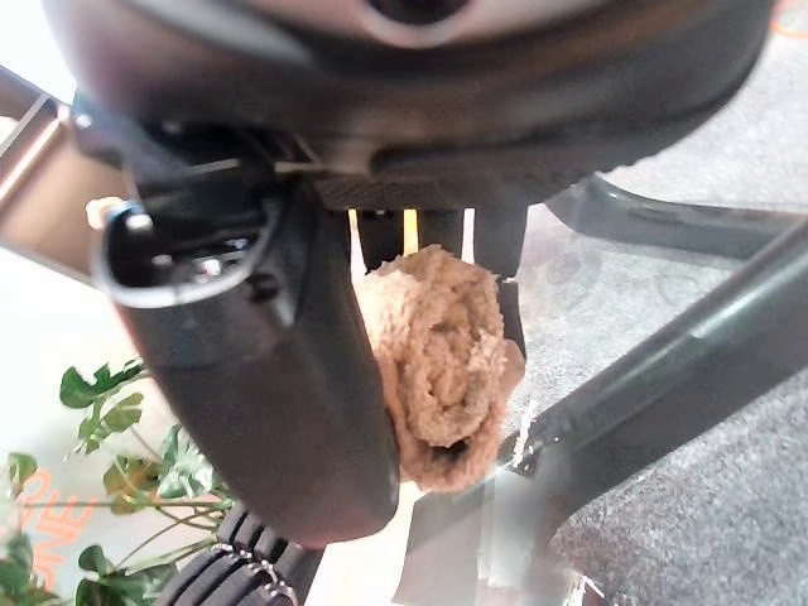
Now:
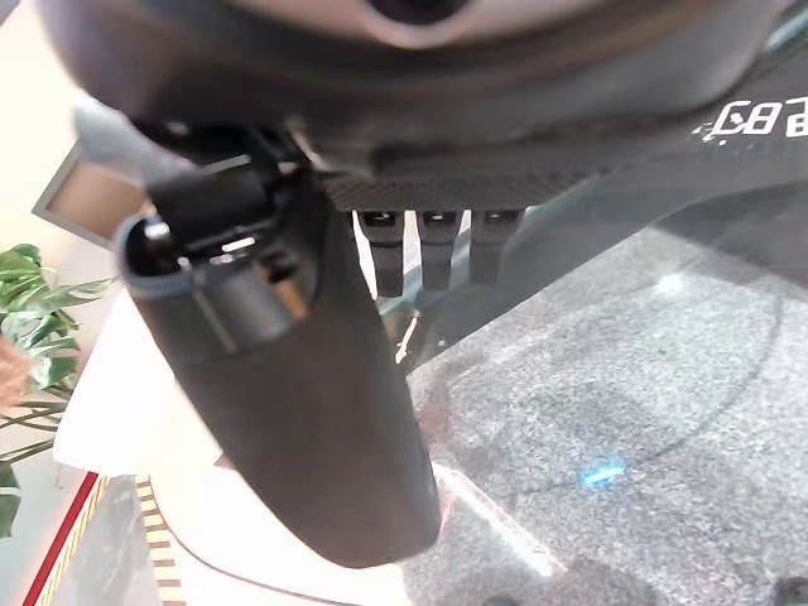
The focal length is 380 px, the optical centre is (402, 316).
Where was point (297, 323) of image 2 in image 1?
on the gripper
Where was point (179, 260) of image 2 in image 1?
on the gripper
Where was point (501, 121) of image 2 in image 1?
on the gripper
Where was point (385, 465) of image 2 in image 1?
on the gripper
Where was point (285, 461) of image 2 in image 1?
on the gripper
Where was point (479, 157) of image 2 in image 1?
on the gripper
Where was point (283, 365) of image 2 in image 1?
on the gripper
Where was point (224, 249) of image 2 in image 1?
moved
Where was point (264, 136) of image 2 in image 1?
on the gripper
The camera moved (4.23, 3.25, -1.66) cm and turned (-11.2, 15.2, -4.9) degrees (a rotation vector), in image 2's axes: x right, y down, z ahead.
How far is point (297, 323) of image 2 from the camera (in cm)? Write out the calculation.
In image 1: it moves with the camera, so can't triangulate
Depth ≈ 6.3 cm
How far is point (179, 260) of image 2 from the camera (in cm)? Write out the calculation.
In image 1: it moves with the camera, so can't triangulate
Depth ≈ 6.0 cm
